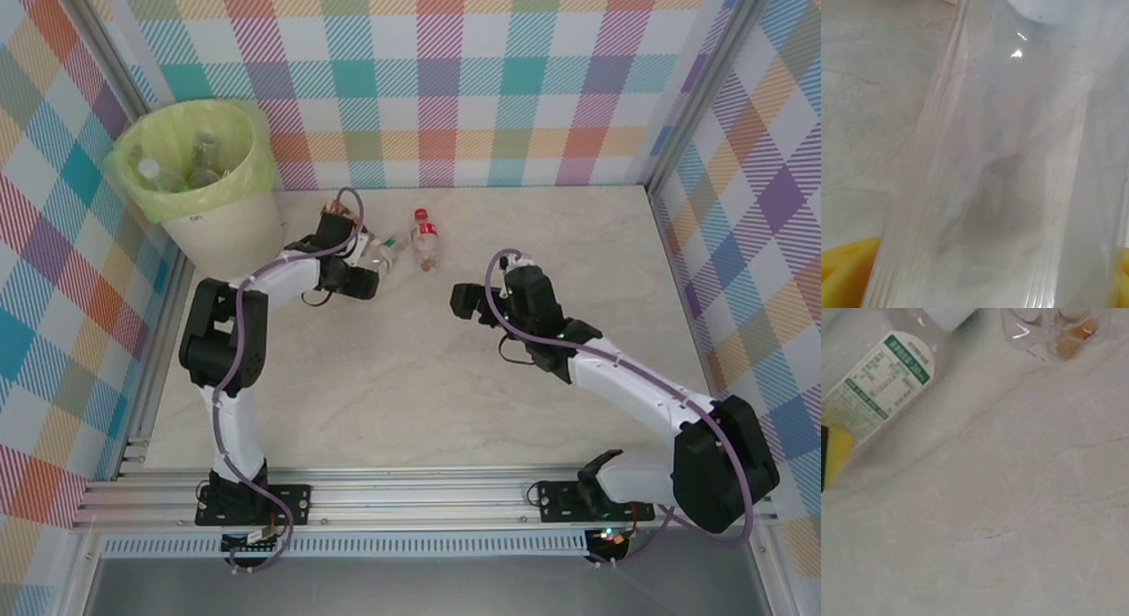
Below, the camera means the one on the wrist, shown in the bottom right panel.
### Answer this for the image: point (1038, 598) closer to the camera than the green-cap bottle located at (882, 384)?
Yes

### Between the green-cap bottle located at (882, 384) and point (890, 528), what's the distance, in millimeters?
87

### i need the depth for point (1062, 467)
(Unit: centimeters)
29.5

